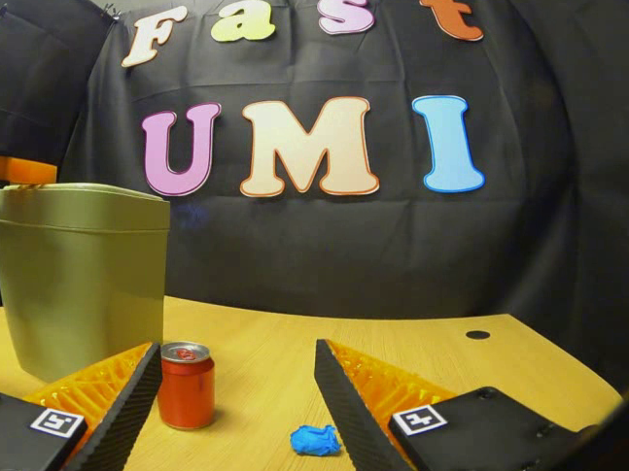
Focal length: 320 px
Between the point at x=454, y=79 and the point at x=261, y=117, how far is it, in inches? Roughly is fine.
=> 25 in
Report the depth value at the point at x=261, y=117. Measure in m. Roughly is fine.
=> 0.81 m
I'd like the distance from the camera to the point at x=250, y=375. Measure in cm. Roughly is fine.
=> 42 cm
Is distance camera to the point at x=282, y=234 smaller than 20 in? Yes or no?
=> no
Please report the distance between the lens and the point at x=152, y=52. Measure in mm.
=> 884 mm
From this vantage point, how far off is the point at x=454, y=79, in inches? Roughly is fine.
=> 31 in
